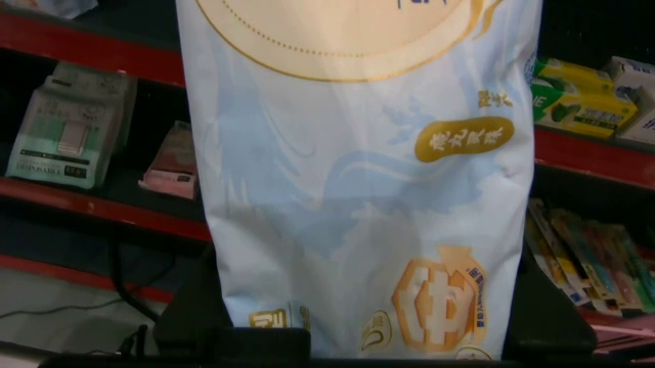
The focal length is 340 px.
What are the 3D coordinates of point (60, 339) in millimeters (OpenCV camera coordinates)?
(-786, 459, 980)

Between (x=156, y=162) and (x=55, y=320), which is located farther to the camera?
(x=55, y=320)

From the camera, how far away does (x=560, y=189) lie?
30.87 inches

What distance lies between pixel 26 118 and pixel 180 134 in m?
0.305

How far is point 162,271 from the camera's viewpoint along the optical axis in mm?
1010

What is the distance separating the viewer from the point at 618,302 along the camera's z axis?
0.665 metres

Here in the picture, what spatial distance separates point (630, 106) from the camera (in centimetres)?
36.5

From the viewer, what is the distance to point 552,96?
14.28 inches

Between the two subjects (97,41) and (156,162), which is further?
(156,162)

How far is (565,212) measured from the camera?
0.781 m

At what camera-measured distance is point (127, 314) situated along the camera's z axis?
1.022 meters

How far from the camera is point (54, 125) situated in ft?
2.344

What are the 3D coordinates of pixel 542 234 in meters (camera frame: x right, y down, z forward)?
(0.483, 0.113, 0.748)

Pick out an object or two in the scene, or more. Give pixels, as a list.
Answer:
- printed pack (357, 175)

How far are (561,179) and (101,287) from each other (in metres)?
1.307

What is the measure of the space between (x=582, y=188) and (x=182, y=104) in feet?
3.241

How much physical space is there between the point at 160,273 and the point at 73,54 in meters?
0.777

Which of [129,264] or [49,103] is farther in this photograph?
[129,264]
